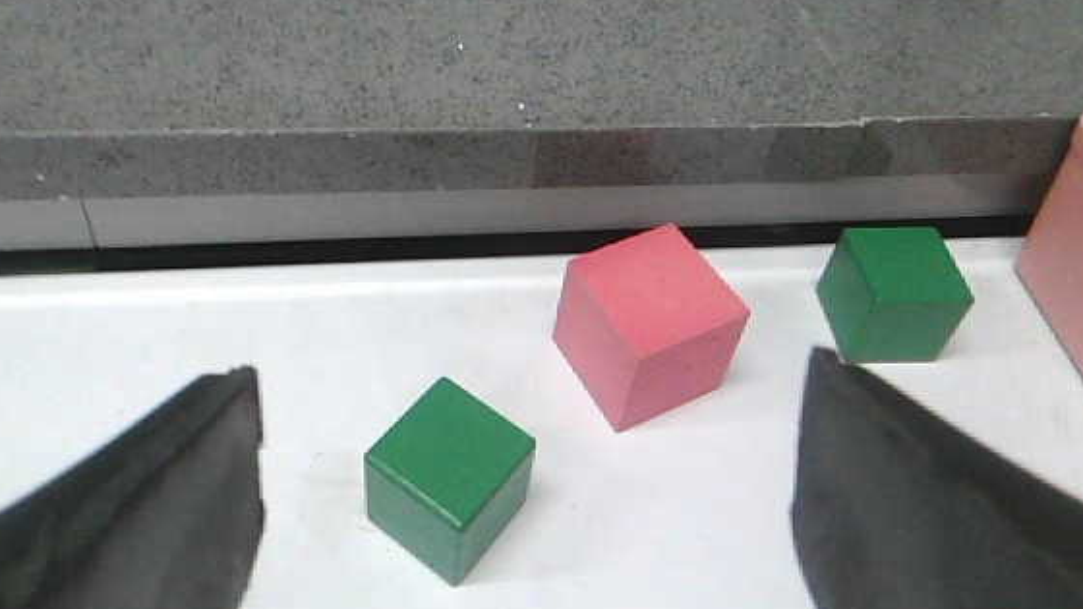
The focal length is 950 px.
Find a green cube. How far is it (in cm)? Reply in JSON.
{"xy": [445, 474], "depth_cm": 36.3}
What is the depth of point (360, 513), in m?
0.401
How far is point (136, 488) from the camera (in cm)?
8.4
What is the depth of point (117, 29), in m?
0.462
